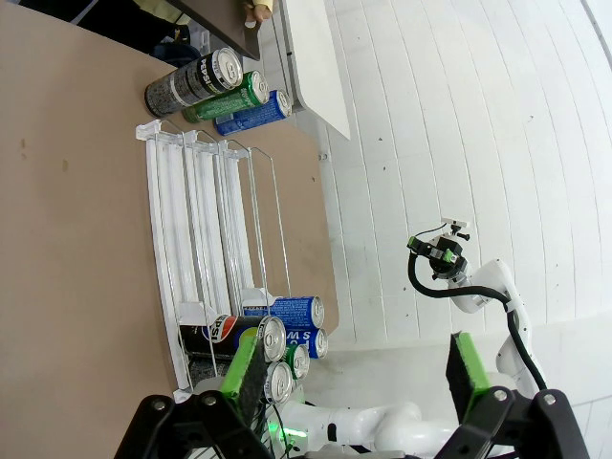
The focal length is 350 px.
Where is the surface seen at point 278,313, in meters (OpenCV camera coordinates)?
(-0.042, 0.126, 0.543)

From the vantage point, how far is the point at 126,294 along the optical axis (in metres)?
0.373

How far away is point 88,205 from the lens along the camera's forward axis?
0.336 meters

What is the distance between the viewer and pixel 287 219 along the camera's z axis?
79.2 centimetres

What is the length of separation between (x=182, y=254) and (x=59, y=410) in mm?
265

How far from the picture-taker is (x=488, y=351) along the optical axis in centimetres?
172.3

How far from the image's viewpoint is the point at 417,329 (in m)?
1.863

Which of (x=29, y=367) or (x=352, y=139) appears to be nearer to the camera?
(x=29, y=367)

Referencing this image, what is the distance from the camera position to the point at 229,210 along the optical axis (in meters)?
0.582

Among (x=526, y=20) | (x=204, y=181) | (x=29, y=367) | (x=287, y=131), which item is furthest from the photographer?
(x=526, y=20)

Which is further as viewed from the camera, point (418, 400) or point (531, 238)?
point (418, 400)

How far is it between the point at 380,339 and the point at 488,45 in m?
1.895

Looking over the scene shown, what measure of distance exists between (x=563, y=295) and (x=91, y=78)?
216.4 cm

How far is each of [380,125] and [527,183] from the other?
35.75 inches

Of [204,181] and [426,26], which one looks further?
[426,26]

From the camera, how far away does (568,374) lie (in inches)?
59.44

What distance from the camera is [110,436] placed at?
305 millimetres

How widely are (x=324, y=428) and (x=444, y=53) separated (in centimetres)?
200.9

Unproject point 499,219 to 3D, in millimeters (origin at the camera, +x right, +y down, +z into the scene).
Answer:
(1057, -79, 1690)

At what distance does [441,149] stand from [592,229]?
1.022 m

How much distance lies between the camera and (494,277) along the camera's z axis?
0.805 meters

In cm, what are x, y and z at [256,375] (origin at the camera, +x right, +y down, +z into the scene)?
(-1.9, 5.4, 12.5)

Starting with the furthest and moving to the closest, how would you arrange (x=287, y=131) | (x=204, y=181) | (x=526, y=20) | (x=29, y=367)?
(x=526, y=20)
(x=287, y=131)
(x=204, y=181)
(x=29, y=367)
